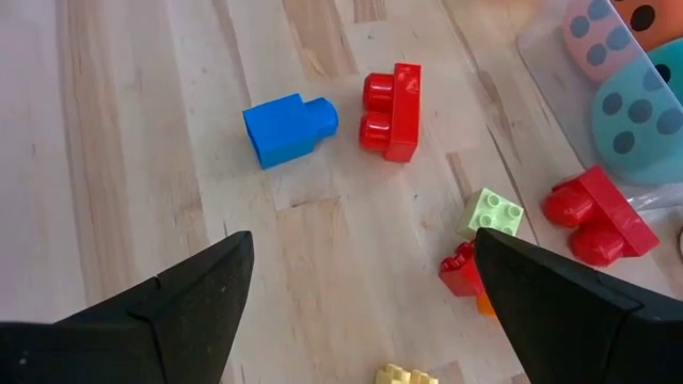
Input: Which way, left or right in the image, would the red block near (393, 111) be shoved if the blue block near (286, 129) were pushed straight into it?
Output: right
Input: A tight bounding box around the blue block near (286, 129) must grow to also include the red block near (393, 111). Which side edge has to be pushed outward, the right or left one?
Output: right
